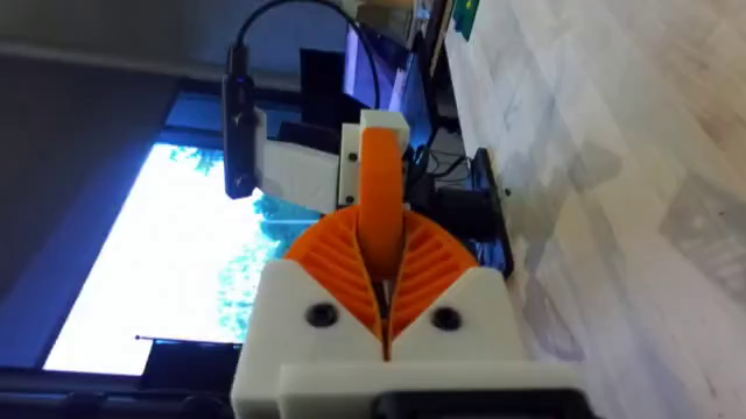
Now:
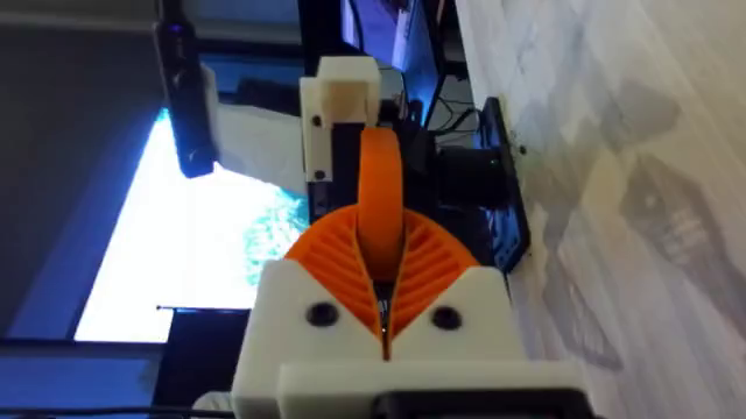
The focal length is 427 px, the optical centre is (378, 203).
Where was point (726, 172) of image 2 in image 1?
[650, 207]
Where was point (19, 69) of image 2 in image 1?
[19, 94]
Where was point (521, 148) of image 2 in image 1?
[506, 190]
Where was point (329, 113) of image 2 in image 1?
[366, 152]
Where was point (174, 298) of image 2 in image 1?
[152, 330]
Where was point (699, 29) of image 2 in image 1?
[633, 109]
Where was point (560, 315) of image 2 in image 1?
[536, 326]
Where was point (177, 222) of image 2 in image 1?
[163, 253]
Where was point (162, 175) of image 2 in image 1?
[152, 205]
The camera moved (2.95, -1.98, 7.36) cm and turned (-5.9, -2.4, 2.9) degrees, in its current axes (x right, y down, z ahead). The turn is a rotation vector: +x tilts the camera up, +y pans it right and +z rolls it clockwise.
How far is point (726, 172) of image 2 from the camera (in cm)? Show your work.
Same point in image 1: (650, 207)
Lens distortion: small
Corrected for the turn = (650, 207) rotated by (5.9, 2.4, -2.9) degrees = (676, 148)
Shift in x = 676 − 726 = -50 px
Pixels from centre = 676 − 378 = 298 px
Depth = (focal length × move right − pixels from centre × move ahead) / shift = (427 × 2.95 − 298 × 7.36) / (-50) = (1259.65 − 2193.28) / (-50) = -933.63 / (-50) = 18.7 cm
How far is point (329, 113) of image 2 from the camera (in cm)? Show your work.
Same point in image 1: (366, 152)
Lens distortion: small
Corrected for the turn = (366, 152) rotated by (5.9, 2.4, -2.9) degrees = (380, 107)
Shift in x = 380 − 329 = 51 px
Pixels from centre = 380 − 378 = 2 px
Depth = (focal length × move right − pixels from centre × move ahead) / shift = (427 × 2.95 − 2 × 7.36) / 51 = (1259.65 − 14.72) / 51 = 1244.93 / 51 = 24.4 cm
